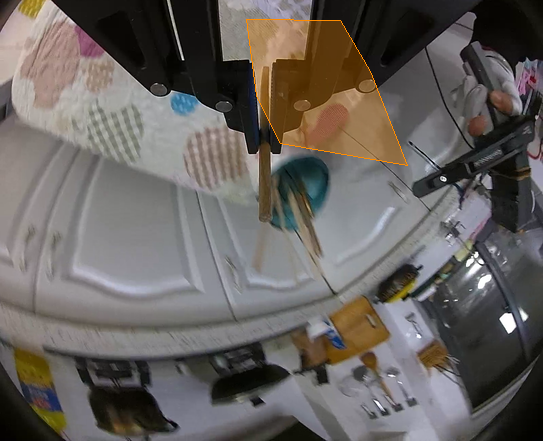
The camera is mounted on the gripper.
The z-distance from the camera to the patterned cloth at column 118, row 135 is 24.5 cm.
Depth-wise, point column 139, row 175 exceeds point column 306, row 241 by 23.4 cm.
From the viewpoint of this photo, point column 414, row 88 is 60.0 cm away.
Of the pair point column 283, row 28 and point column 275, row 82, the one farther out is point column 283, row 28.
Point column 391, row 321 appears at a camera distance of 91.2 cm.
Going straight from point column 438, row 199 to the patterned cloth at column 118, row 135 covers 81.8 cm.
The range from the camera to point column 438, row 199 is 50.9 cm.
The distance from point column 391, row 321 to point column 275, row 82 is 133.1 cm.
